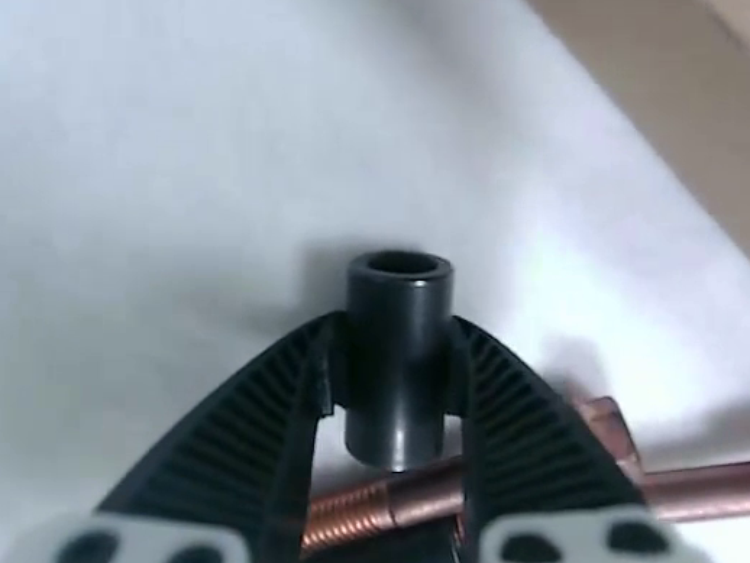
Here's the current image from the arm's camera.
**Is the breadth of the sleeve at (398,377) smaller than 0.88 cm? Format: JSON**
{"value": false}

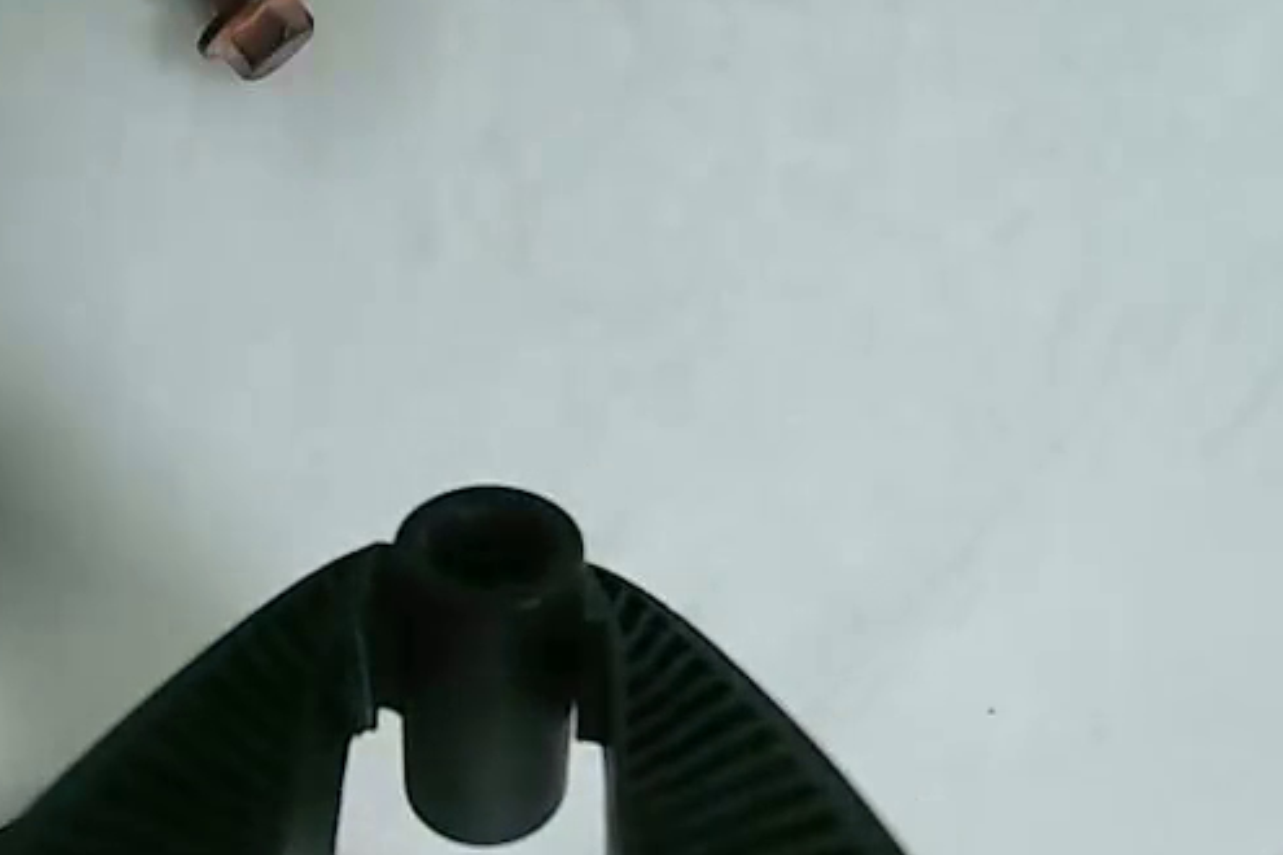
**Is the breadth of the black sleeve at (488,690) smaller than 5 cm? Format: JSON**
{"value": true}

